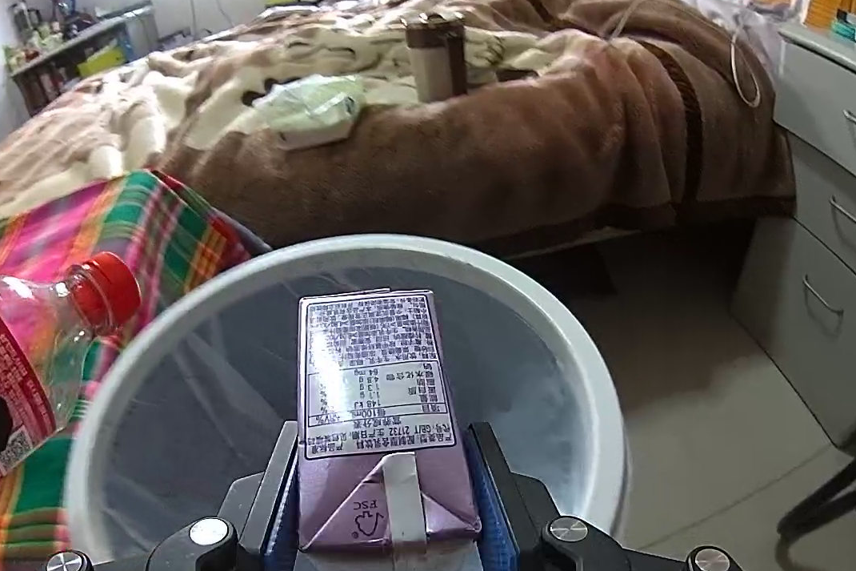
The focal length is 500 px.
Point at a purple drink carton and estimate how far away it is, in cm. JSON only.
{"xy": [390, 516], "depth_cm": 8.9}
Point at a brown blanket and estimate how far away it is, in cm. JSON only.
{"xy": [625, 122], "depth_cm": 54.6}
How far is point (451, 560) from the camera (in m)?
0.095
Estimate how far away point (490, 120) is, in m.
0.548
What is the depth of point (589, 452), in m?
0.163
